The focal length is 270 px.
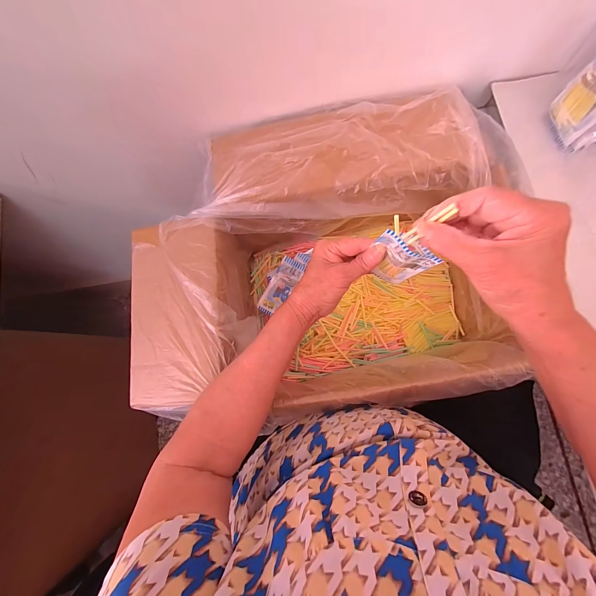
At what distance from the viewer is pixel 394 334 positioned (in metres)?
0.49

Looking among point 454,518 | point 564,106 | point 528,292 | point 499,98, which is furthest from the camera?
point 499,98

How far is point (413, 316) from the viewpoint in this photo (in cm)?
50.7

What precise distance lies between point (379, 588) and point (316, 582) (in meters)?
0.04

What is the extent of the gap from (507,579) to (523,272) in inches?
7.82

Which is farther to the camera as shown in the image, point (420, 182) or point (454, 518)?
point (420, 182)

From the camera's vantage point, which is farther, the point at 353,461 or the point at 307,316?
the point at 307,316

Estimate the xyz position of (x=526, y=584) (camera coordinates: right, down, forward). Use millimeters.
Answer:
(143, 179, 170)

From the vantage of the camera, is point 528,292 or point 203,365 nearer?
point 528,292

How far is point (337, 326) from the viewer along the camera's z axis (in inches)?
19.58

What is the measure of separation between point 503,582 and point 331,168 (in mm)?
388

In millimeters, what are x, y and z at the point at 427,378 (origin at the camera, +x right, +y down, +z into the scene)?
(156, 96, 327)

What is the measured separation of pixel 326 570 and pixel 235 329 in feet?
0.79

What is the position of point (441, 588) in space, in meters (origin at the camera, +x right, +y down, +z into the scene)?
(0.089, 0.182, 0.171)

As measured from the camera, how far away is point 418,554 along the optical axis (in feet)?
0.62

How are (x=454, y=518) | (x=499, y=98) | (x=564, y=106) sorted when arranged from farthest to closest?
(x=499, y=98) → (x=564, y=106) → (x=454, y=518)

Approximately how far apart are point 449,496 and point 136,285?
0.41 meters

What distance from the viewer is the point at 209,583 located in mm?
184

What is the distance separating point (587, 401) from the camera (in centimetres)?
20.0

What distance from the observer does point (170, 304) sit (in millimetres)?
349

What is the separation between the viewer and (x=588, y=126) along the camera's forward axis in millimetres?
344

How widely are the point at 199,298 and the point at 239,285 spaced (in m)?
0.11

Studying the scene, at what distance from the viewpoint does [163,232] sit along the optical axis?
362 millimetres
